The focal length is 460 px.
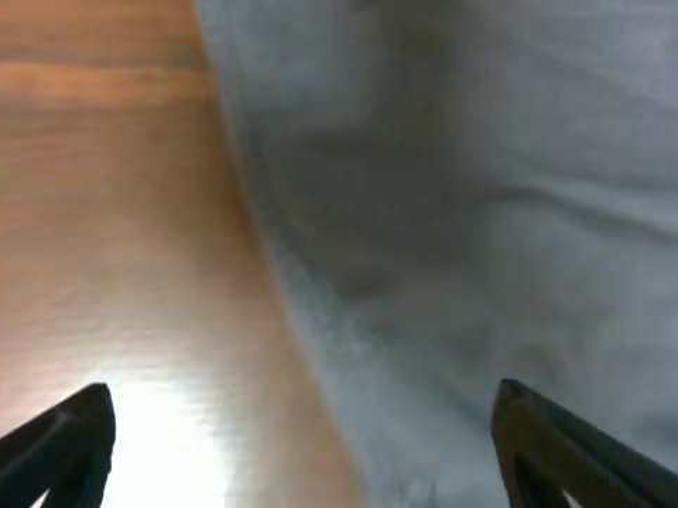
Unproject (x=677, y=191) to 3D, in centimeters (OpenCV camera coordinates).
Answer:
(14.3, -2.7, 20.6)

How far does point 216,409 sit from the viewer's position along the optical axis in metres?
0.178

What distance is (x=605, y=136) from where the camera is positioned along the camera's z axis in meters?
0.199

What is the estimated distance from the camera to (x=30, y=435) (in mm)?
67

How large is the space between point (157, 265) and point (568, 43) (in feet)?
0.616

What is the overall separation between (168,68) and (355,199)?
0.089 meters

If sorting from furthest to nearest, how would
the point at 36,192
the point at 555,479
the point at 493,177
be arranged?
1. the point at 493,177
2. the point at 36,192
3. the point at 555,479

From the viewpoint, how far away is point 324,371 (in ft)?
0.610

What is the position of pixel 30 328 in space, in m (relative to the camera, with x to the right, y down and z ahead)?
(-0.117, 0.028, 0.163)

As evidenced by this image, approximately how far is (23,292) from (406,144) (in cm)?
15.8

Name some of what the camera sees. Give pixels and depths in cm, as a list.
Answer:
- grey cloth (530, 212): 19.5 cm

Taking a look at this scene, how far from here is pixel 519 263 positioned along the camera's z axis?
7.67 inches

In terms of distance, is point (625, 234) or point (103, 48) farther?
point (625, 234)

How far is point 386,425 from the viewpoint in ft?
0.618

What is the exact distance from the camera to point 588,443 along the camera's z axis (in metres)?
0.073

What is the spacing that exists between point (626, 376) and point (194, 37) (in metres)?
0.226

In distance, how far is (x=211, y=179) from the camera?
17.6 cm
